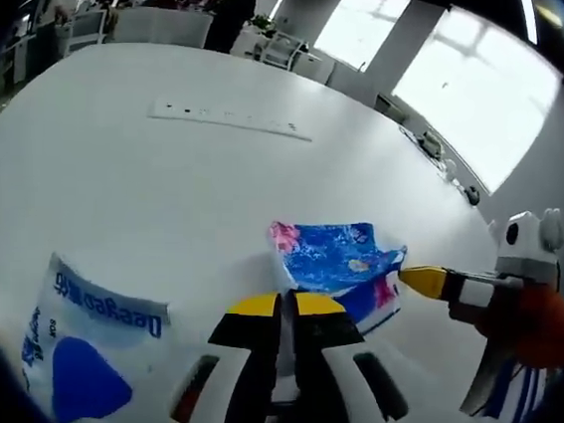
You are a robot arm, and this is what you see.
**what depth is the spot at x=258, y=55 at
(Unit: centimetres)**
Depth: 257.5cm.

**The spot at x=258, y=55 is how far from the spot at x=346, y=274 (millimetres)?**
approx 3467mm

